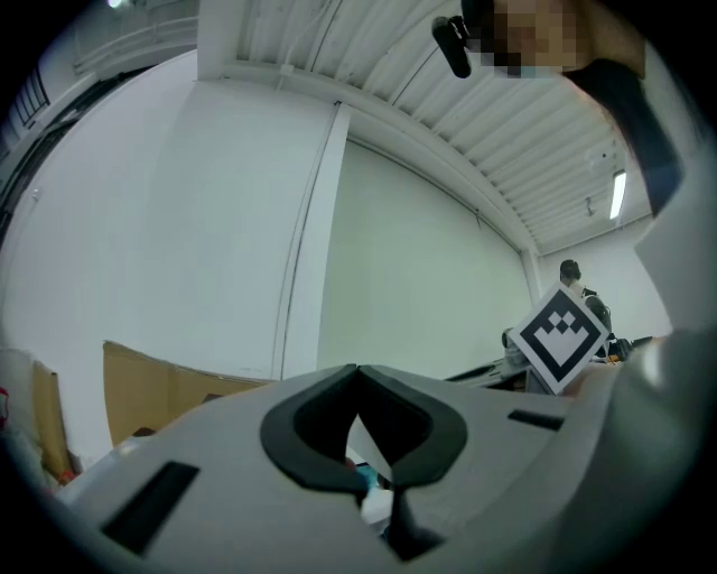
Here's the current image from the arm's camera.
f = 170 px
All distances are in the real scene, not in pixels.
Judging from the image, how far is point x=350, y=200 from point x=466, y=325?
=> 128.9 cm.
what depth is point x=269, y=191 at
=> 58.6 cm.
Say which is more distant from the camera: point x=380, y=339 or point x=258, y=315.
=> Point x=380, y=339.
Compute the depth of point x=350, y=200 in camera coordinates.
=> 100.3 cm.
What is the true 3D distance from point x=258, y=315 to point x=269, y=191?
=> 48.8 cm.
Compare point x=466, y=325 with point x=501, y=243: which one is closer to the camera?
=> Point x=466, y=325.
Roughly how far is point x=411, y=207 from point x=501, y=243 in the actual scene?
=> 209.7 cm.
